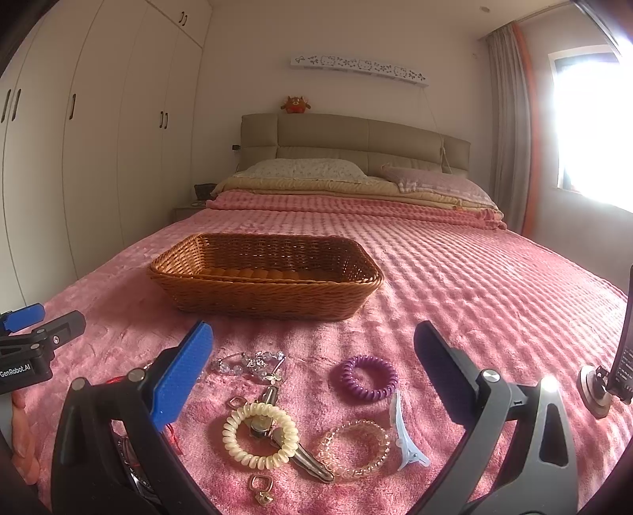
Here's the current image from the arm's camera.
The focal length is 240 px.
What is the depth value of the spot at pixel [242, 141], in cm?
approximately 168.7 cm
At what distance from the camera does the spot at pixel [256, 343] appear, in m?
approximately 0.245 m
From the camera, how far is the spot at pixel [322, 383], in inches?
approximately 7.8 in
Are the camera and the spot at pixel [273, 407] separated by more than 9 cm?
yes
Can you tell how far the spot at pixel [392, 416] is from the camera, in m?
approximately 0.163 m
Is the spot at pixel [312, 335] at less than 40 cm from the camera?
yes
